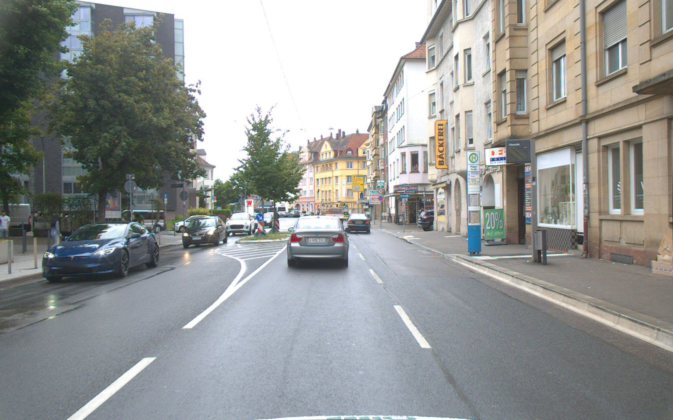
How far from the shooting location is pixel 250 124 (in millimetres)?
31145

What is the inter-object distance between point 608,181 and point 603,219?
3.42ft

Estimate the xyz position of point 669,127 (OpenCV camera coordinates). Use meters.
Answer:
(7.43, -1.70, 12.83)

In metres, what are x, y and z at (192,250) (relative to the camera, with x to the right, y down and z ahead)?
(-6.80, 1.91, 25.80)

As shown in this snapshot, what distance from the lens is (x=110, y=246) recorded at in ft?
48.5

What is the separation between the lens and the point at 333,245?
592 inches

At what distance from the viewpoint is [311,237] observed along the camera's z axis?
15.0 meters

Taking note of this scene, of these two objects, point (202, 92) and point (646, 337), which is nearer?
point (646, 337)

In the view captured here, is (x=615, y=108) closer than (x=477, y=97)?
Yes

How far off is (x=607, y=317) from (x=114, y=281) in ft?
37.3

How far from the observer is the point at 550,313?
9333 millimetres

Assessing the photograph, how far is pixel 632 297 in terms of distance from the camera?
9.55 meters

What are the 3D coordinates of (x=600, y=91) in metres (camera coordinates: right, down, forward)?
(7.34, -3.12, 16.08)

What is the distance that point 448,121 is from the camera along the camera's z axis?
1434 inches

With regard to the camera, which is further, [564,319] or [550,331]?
[564,319]

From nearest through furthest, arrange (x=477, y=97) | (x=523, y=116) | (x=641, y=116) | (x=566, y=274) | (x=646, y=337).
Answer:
1. (x=646, y=337)
2. (x=566, y=274)
3. (x=641, y=116)
4. (x=523, y=116)
5. (x=477, y=97)

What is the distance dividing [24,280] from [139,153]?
17419 millimetres

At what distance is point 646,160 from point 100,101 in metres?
25.0

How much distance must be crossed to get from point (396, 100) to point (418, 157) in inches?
441

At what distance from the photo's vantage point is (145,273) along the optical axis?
15.8 metres

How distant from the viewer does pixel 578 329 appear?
7889 millimetres

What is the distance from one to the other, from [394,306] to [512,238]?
1673 cm

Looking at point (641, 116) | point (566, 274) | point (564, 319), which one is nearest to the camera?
point (564, 319)
